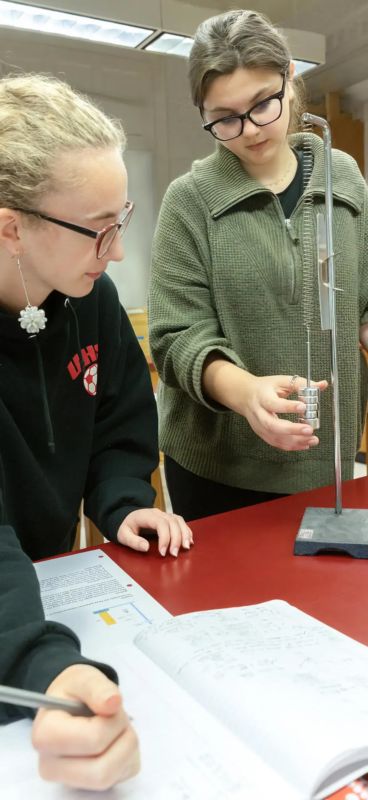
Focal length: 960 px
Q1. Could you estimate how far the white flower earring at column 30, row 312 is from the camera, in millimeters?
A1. Roughly 1273 mm.

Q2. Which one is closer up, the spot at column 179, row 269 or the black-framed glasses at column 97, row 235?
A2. Pretty sure it's the black-framed glasses at column 97, row 235.

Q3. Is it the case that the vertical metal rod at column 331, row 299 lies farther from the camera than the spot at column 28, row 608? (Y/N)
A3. Y.

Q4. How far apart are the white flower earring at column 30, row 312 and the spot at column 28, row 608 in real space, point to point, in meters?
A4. The distance is about 0.433 m.

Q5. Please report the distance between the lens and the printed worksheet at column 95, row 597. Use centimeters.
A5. Depth: 118.1 cm.

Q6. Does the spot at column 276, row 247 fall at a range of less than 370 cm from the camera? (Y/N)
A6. Y.

